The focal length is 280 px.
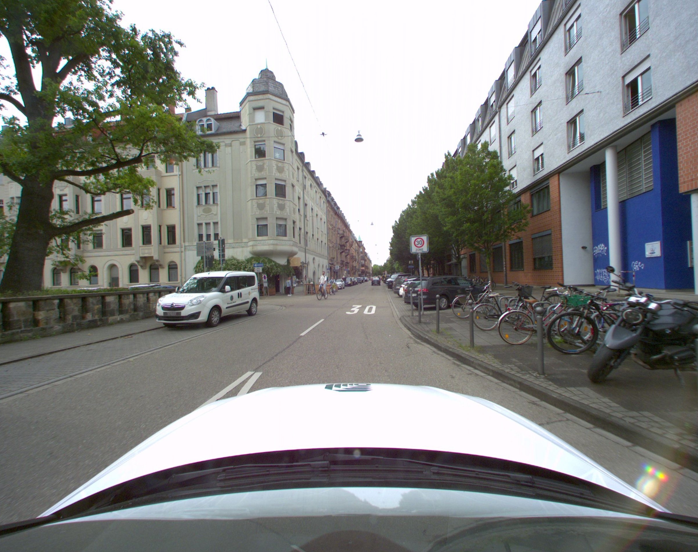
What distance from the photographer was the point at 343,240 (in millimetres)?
71697

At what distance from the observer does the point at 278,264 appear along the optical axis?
2658cm

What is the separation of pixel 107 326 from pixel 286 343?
7112 mm

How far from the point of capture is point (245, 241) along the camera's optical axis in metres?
26.8

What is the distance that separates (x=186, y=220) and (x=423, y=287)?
2548 centimetres

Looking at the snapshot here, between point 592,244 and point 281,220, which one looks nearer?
point 592,244

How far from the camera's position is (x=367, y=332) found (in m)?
7.88

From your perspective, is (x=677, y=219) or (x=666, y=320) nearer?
(x=666, y=320)

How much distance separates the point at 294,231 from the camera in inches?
1130

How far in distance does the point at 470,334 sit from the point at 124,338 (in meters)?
9.01

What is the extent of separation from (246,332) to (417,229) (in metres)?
28.1

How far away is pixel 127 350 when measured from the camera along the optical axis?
616cm

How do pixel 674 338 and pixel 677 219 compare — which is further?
pixel 677 219

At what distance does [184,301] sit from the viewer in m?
8.44

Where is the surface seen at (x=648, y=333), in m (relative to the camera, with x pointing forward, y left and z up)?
(3.45, -3.60, -0.68)

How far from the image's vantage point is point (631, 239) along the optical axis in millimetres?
13291

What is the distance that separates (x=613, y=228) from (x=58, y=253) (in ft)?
87.5

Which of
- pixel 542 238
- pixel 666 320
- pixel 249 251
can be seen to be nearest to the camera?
pixel 666 320

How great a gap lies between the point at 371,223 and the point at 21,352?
36.3 metres

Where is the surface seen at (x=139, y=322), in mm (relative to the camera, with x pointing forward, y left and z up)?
(10006, 7571, -1669)

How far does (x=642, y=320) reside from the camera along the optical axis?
3397mm

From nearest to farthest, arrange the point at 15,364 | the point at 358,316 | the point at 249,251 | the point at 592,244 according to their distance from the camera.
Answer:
1. the point at 15,364
2. the point at 358,316
3. the point at 592,244
4. the point at 249,251

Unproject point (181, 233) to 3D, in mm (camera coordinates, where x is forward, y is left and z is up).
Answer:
(27704, 16658, 4160)
